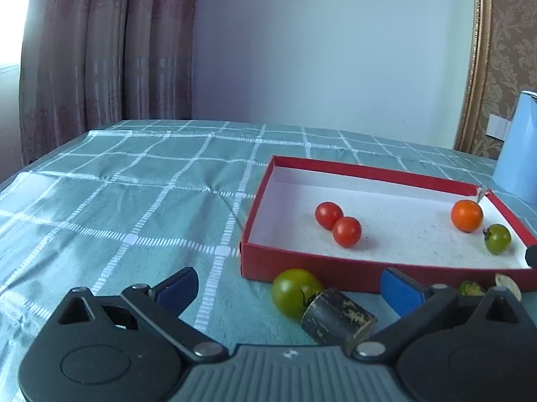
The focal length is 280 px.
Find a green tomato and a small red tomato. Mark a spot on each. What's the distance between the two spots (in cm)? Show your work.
Green tomato: at (294, 288), depth ≈ 16.2 cm
Small red tomato: at (327, 212), depth ≈ 25.8 cm
Offset in the image plane ≈ 5.3 cm
Depth offset = 25.8 - 16.2 = 9.6 cm
Straight-line distance = √(offset in the image plane² + depth offset²) = √(5.3² + 9.6²) = 11.0 cm
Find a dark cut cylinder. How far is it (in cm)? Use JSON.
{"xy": [334, 320], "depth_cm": 14.1}
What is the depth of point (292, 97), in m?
1.142
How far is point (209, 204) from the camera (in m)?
0.288
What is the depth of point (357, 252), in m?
0.239
